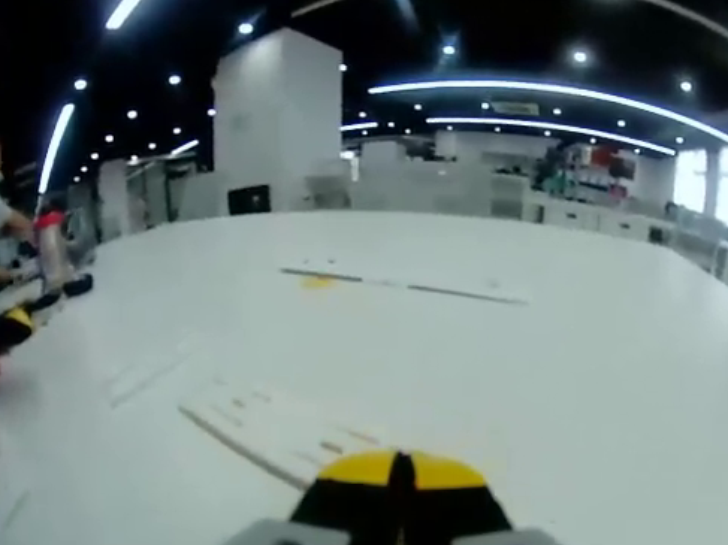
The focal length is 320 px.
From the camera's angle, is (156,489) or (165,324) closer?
(156,489)

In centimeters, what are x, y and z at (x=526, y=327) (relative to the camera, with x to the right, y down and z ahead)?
(13.0, 4.3, 22.5)

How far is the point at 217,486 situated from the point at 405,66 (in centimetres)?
503.4

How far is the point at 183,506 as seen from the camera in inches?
3.51

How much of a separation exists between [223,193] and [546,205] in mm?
2191

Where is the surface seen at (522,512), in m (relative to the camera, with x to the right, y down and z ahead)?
(0.059, 0.092, 0.083)

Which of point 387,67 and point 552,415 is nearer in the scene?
point 552,415

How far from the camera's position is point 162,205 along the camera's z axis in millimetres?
4796

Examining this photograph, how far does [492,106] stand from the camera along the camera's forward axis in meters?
4.789

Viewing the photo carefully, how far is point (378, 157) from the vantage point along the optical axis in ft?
7.496

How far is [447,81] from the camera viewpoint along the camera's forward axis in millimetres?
4148

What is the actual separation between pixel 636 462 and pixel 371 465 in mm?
130

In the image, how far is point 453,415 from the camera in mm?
143

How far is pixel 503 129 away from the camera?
16.330 ft

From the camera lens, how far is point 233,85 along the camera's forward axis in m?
2.766

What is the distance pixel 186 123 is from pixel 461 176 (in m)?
5.276

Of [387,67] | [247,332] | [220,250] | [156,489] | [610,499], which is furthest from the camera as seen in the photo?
[387,67]

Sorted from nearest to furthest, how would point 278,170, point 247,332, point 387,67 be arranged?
point 247,332
point 278,170
point 387,67

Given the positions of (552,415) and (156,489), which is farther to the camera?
(552,415)

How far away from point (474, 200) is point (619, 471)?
0.902 m

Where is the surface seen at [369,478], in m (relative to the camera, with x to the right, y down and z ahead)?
(0.000, 0.061, 0.079)

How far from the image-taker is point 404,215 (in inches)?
32.49

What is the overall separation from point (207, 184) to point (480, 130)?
4.988 metres
